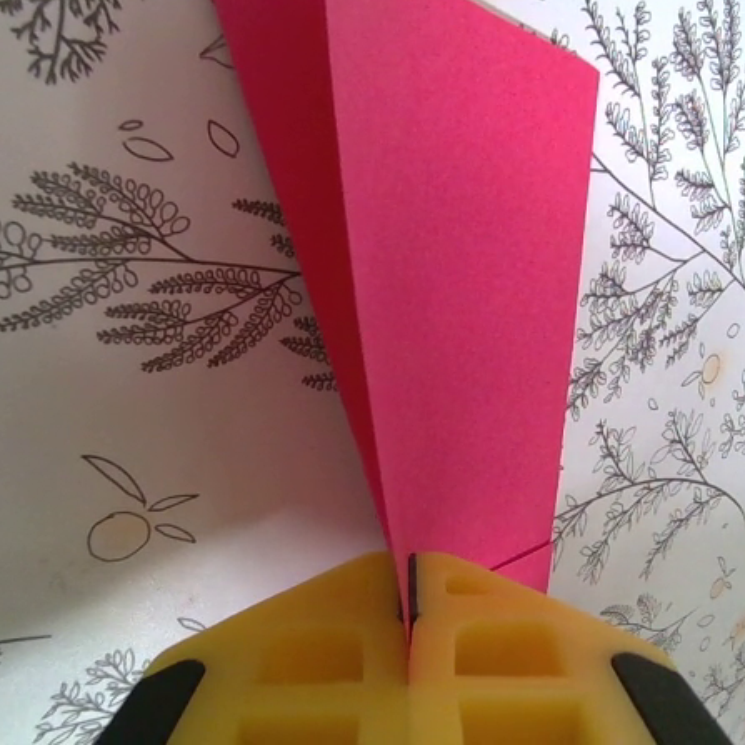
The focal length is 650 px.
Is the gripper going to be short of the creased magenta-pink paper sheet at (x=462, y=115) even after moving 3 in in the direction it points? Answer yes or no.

no

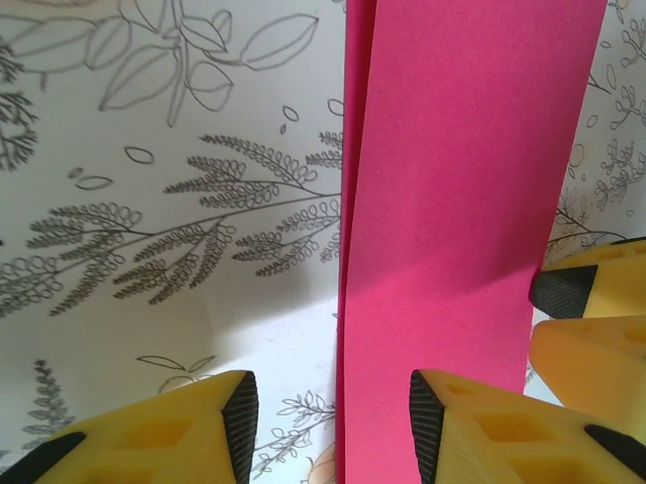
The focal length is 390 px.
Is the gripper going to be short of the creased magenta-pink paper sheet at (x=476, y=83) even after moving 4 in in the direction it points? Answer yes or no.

no

